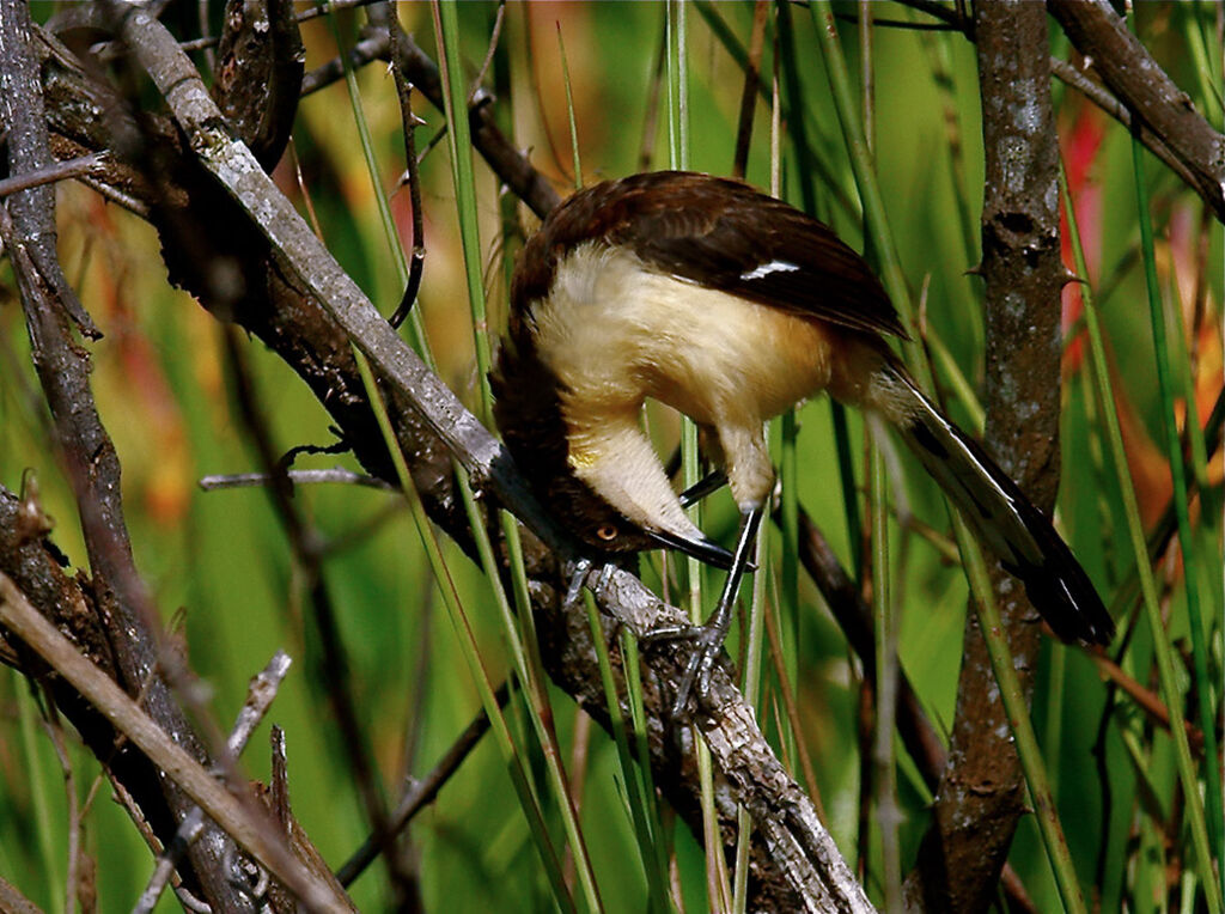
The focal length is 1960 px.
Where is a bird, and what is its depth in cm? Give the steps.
Pixel: (725, 367)
Opposite edges: (515, 269), (1113, 622)
Size in pixels = sqrt((1113 - 515)**2 + (622 - 269)**2) = 694 px
Physical size ~ 18.7 cm
Distance = focal length * physical size / size in pixels = 1960 * 18.7 / 694 = 52.8 cm
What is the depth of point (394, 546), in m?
0.62
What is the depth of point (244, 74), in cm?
49.3
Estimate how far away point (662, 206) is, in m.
0.53
